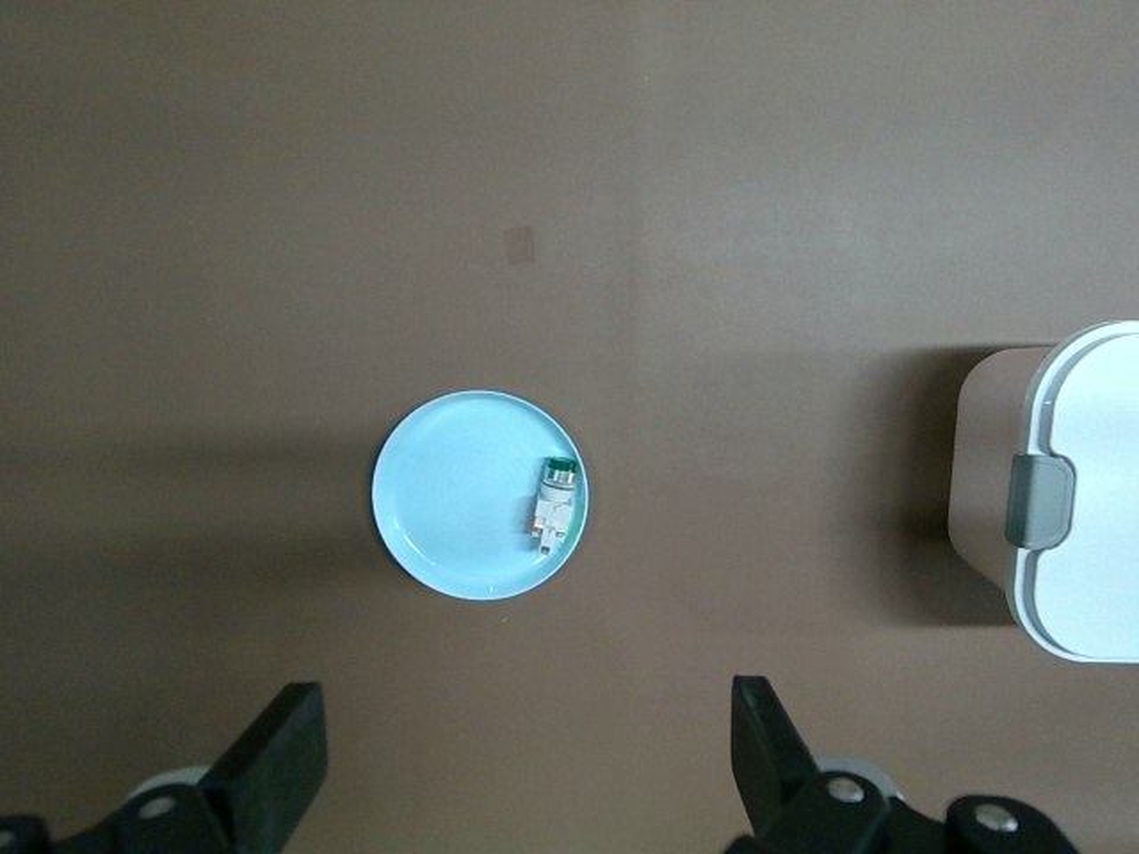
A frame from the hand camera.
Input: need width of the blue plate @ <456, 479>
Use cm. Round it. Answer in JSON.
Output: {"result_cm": 19}
